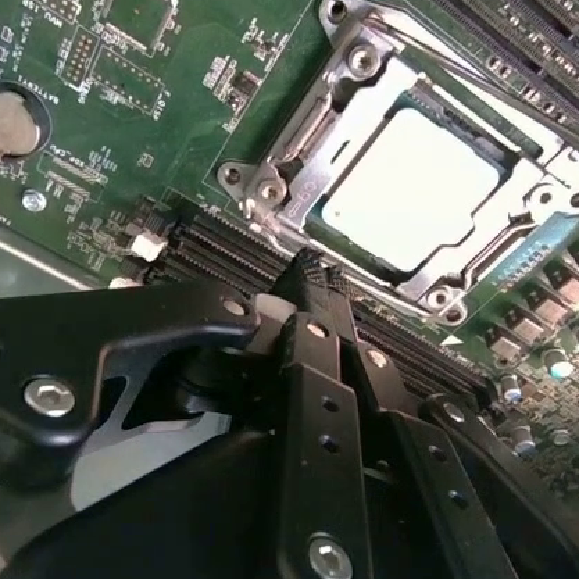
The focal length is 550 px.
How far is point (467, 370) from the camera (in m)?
0.22
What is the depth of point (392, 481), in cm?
9.1
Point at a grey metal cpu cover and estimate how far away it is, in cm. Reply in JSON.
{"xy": [297, 136], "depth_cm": 16.0}
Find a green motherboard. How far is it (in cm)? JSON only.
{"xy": [110, 74], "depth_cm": 16.1}
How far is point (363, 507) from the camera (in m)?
0.07
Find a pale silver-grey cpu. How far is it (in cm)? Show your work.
Location: (422, 178)
Opposite edges: (369, 253), (456, 137)
Span in the image = sqrt((456 - 369)^2 + (253 - 137)^2) = 145 px
True span ≈ 4.3 cm
Depth = focal length * true span / span in the image = 550 * 4.3 / 145 = 16.3 cm
